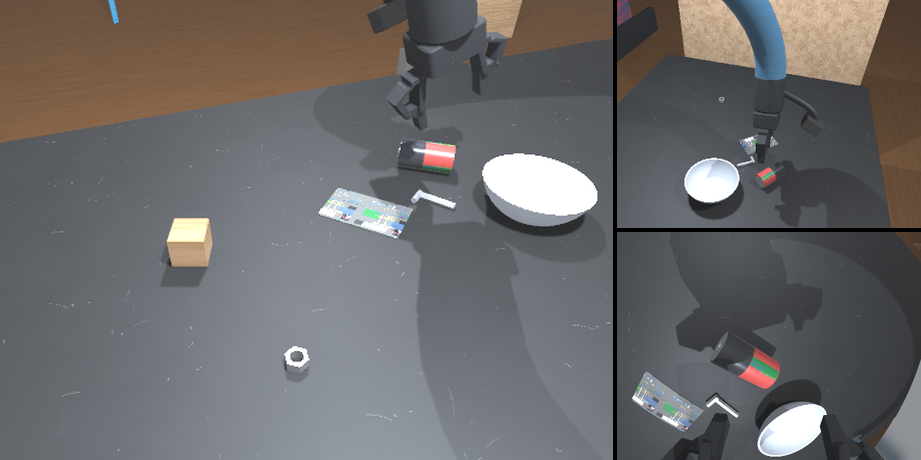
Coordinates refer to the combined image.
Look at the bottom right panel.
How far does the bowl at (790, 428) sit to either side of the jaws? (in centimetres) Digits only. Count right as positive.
2.8

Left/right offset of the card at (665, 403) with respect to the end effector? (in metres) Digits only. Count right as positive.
-0.131

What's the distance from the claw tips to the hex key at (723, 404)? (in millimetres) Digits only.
93

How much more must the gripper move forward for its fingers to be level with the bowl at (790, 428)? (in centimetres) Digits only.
8.8

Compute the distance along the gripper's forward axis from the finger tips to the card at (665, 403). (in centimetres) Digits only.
3.5

